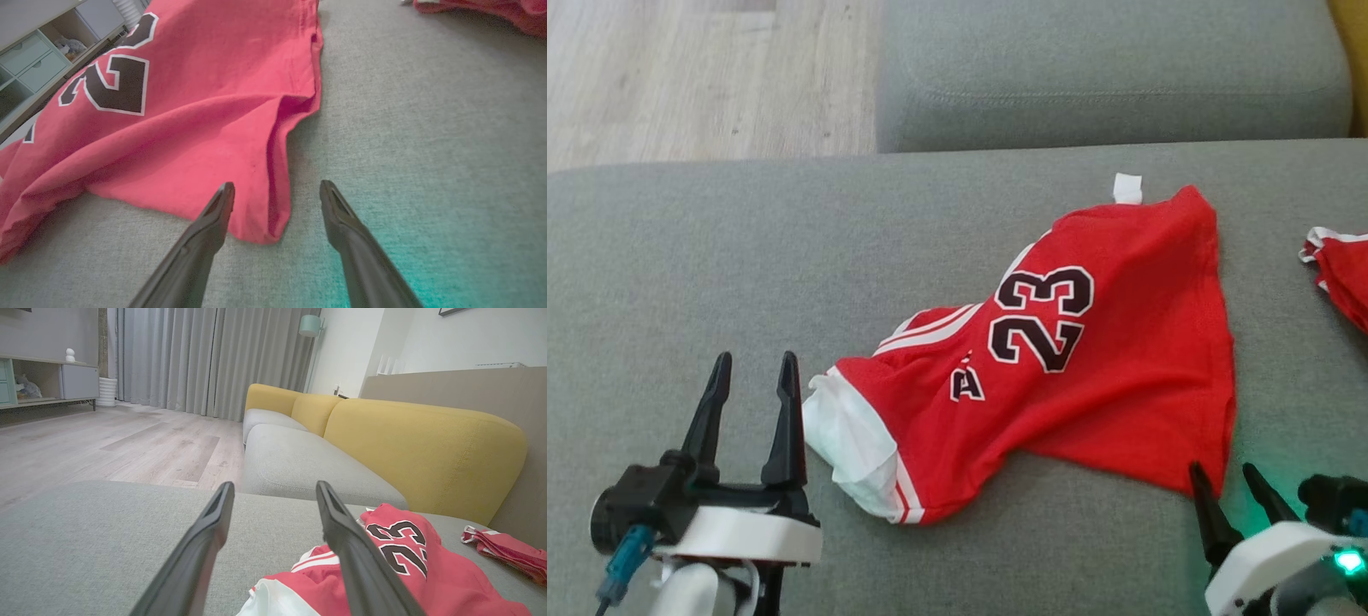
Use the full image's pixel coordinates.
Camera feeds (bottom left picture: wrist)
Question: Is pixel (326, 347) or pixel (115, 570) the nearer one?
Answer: pixel (115, 570)

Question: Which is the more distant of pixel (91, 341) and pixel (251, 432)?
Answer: pixel (91, 341)

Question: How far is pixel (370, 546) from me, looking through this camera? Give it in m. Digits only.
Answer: 0.07

